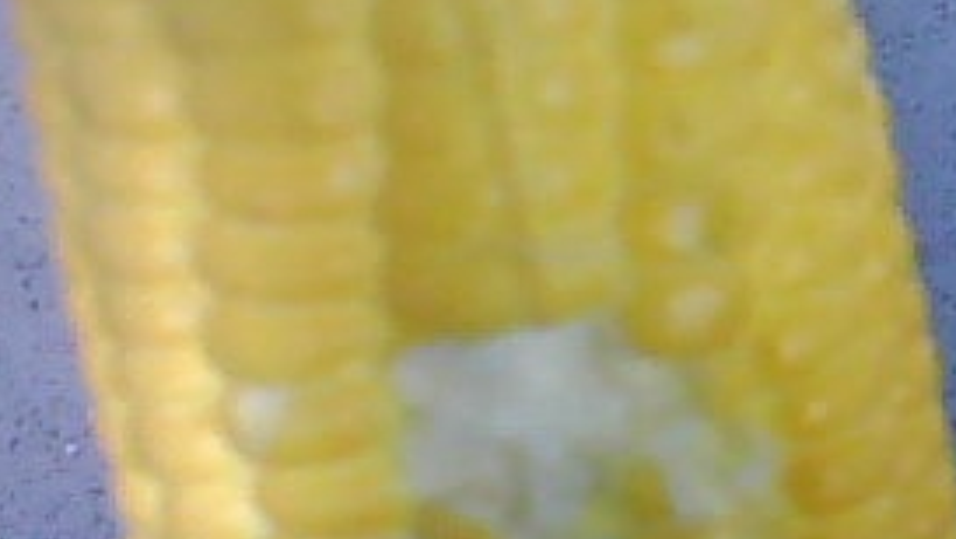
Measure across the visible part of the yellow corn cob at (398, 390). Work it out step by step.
Actual size ≈ 4.5 cm
Opposite edges: (111, 446), (919, 289)
Size in pixels = √((919 − 111)² + (446 − 289)²) = 823 px
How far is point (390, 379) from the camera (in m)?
0.088
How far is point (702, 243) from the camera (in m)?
0.089
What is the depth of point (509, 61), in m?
0.085
